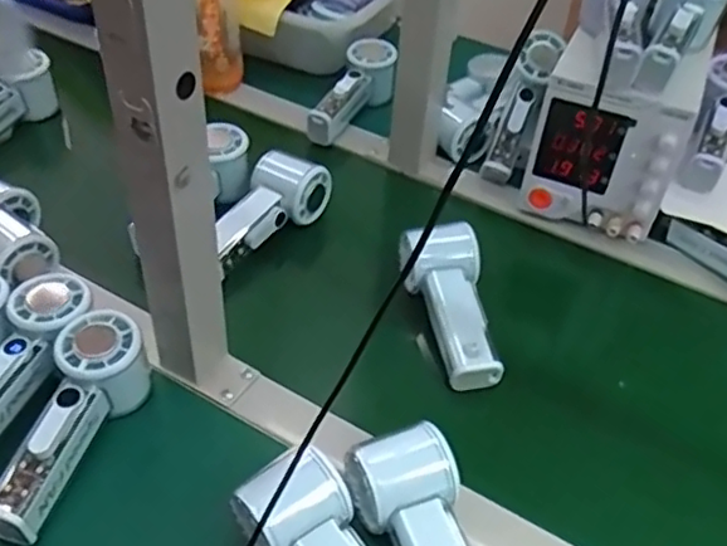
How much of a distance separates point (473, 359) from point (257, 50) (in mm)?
529

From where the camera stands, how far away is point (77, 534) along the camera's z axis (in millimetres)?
483

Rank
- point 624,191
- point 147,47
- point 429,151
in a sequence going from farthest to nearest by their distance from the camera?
point 429,151, point 624,191, point 147,47

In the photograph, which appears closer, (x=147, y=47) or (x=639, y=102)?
(x=147, y=47)

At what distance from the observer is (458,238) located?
0.64 meters

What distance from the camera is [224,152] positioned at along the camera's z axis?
0.72 metres

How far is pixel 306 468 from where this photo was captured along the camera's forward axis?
1.519 feet

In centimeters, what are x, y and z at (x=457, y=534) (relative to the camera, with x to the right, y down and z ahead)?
(5.7, 16.0, 45.6)

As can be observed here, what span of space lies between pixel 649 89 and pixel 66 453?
1.752ft

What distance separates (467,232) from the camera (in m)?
0.65

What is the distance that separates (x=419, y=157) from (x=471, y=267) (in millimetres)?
201

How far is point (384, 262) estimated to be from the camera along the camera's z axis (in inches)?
33.53

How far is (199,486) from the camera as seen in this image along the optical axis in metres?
0.52

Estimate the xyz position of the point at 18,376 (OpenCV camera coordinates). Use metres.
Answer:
(-0.238, 0.072, 0.514)

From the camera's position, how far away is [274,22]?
88.8cm

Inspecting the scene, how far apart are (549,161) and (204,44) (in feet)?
1.38

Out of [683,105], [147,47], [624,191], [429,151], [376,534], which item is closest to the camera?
[147,47]

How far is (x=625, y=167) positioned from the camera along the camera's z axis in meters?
0.67

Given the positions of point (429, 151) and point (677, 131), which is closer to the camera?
point (677, 131)

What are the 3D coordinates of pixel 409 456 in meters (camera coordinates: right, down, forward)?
(0.029, 0.115, 0.470)

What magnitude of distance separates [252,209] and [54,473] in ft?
0.99

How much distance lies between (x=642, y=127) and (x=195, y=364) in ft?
1.40

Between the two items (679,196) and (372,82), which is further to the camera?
(372,82)
